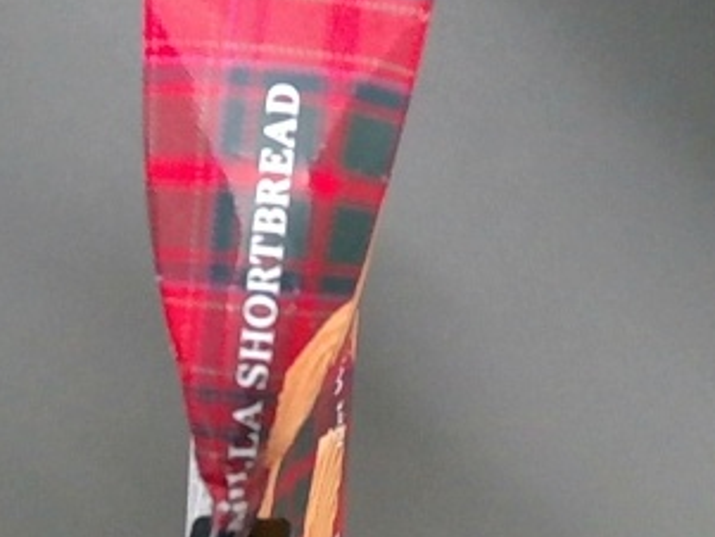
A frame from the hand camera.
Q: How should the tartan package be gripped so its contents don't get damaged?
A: Gently, without squeezing hard
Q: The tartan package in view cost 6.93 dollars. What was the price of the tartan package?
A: 6.93 dollars
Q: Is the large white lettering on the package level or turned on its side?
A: Turned on its side
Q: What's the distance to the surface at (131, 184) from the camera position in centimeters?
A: roughly 48.1 cm
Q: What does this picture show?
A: A red tartan package labelled as shortbread is seen close up against a plain grey background, with something dark at the bottom edge.
